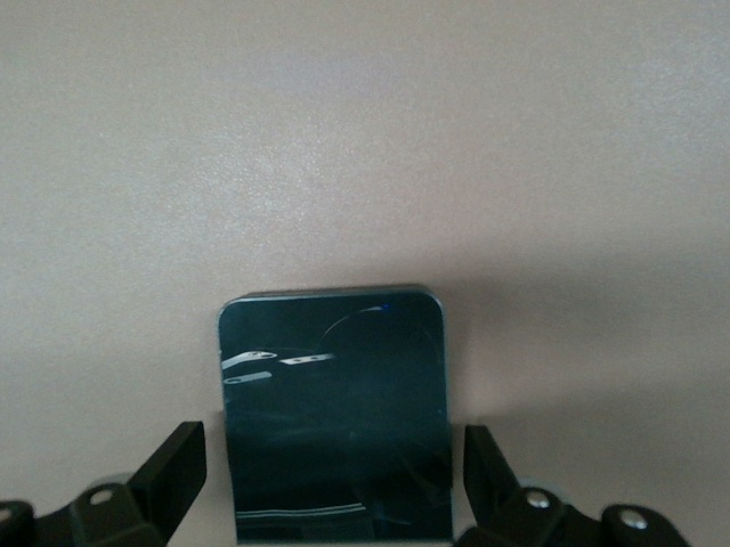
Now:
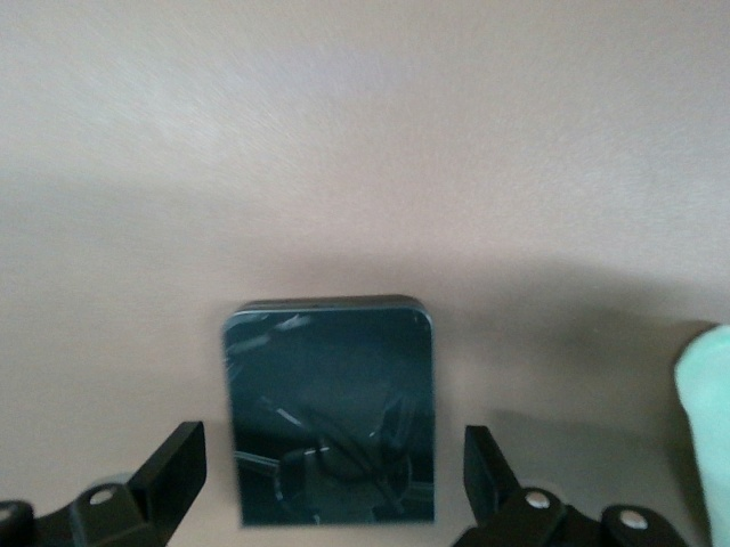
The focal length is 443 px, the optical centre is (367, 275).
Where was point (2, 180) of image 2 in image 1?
out of view
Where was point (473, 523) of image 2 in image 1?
on the gripper
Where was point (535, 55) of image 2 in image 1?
out of view
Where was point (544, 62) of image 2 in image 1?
out of view
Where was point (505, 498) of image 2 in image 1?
on the gripper
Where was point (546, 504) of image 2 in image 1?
on the gripper
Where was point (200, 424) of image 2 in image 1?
on the gripper
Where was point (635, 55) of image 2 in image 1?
out of view
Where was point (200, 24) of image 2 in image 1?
out of view
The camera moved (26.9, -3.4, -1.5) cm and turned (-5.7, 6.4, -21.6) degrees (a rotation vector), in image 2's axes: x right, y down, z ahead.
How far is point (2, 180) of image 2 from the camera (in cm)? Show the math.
Match in image 1: out of view, so can't triangulate
Depth by eye ≈ 16.0 cm
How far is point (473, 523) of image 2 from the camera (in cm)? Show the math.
Match in image 1: it moves with the camera, so can't triangulate
Depth by eye ≈ 17.9 cm
